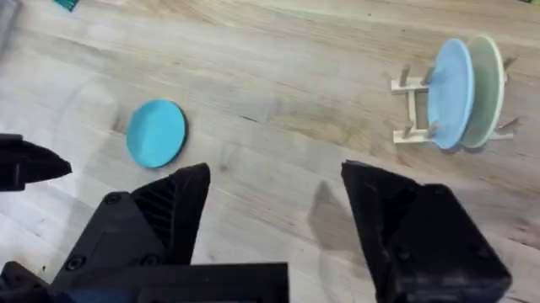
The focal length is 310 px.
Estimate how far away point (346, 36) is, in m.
0.443
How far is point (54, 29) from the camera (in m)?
0.648
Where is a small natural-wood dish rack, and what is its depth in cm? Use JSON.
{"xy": [412, 109], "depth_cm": 39.0}
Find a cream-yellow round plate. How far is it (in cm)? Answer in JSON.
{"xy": [486, 88], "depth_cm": 29.1}
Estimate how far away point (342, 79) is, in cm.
43.4
